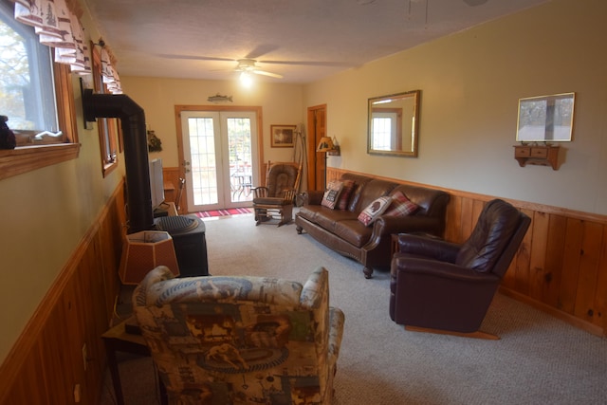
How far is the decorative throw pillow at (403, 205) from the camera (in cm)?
409.0
